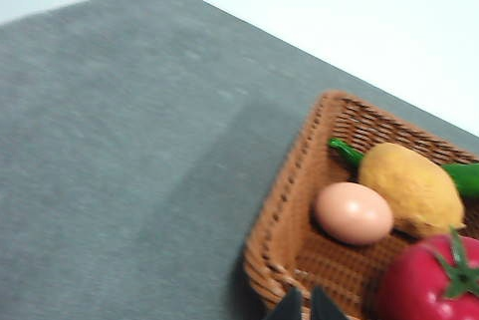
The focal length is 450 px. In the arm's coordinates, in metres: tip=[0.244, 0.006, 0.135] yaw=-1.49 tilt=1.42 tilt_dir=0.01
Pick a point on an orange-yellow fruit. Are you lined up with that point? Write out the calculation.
Orange-yellow fruit: at (410, 188)
Where the gripper would land if lowered straight down: below the picture
Error right in the picture ≈ 0.105 m
Error up in the picture ≈ 0.208 m
Picture right, in the arm's axes = (cos(yaw), sin(yaw)) = (cos(-1.49), sin(-1.49)) = (0.081, -0.997)
Picture up, in the arm's axes = (-sin(yaw), cos(yaw)) = (0.997, 0.081)
Move = error right × picture right + error up × picture up = 0.105 × (0.081, -0.997) + 0.208 × (0.997, 0.081) = (0.216, -0.088) m
Goal = tip + move = (0.244, 0.006) + (0.216, -0.088) = (0.460, -0.082) m
Distance to move = √(0.216² + (-0.088)²) = 0.233 m
Lined up (within 0.02 m)? 0.233 ≥ 0.02, so no
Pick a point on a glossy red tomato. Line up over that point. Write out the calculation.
Glossy red tomato: at (453, 298)
Where the gripper would land if lowered straight down: below the picture
Error right in the picture ≈ 0.099 m
Error up in the picture ≈ 0.083 m
Picture right, in the arm's axes = (cos(yaw), sin(yaw)) = (cos(-1.49), sin(-1.49)) = (0.081, -0.997)
Picture up, in the arm's axes = (-sin(yaw), cos(yaw)) = (0.997, 0.081)
Move = error right × picture right + error up × picture up = 0.099 × (0.081, -0.997) + 0.083 × (0.997, 0.081) = (0.091, -0.092) m
Goal = tip + move = (0.244, 0.006) + (0.091, -0.092) = (0.335, -0.086) m
Distance to move = √(0.091² + (-0.092)²) = 0.129 m
Lined up already (within 0.02 m)? 0.129 ≥ 0.02, so no
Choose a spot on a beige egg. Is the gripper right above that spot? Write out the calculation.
Beige egg: at (353, 212)
Where the gripper would land if lowered straight down: below the picture
Error right in the picture ≈ 0.061 m
Error up in the picture ≈ 0.171 m
Picture right, in the arm's axes = (cos(yaw), sin(yaw)) = (cos(-1.49), sin(-1.49)) = (0.081, -0.997)
Picture up, in the arm's axes = (-sin(yaw), cos(yaw)) = (0.997, 0.081)
Move = error right × picture right + error up × picture up = 0.061 × (0.081, -0.997) + 0.171 × (0.997, 0.081) = (0.175, -0.047) m
Goal = tip + move = (0.244, 0.006) + (0.175, -0.047) = (0.419, -0.041) m
Distance to move = √(0.175² + (-0.047)²) = 0.181 m
Lined up (within 0.02 m)? 0.181 ≥ 0.02, so no
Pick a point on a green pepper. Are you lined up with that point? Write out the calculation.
Green pepper: at (475, 178)
Where the gripper would land if lowered straight down: below the picture
Error right in the picture ≈ 0.176 m
Error up in the picture ≈ 0.259 m
Picture right, in the arm's axes = (cos(yaw), sin(yaw)) = (cos(-1.49), sin(-1.49)) = (0.081, -0.997)
Picture up, in the arm's axes = (-sin(yaw), cos(yaw)) = (0.997, 0.081)
Move = error right × picture right + error up × picture up = 0.176 × (0.081, -0.997) + 0.259 × (0.997, 0.081) = (0.272, -0.154) m
Goal = tip + move = (0.244, 0.006) + (0.272, -0.154) = (0.516, -0.148) m
Distance to move = √(0.272² + (-0.154)²) = 0.313 m
Lined up (within 0.02 m)? 0.313 ≥ 0.02, so no
